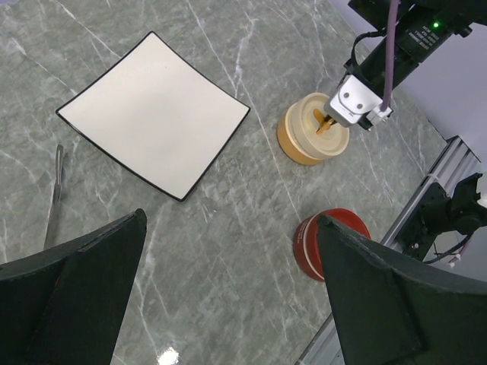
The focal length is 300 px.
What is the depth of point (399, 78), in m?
0.380
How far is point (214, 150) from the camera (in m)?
0.483
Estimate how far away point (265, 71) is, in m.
0.595
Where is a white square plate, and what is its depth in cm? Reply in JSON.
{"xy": [153, 113], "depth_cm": 46.7}
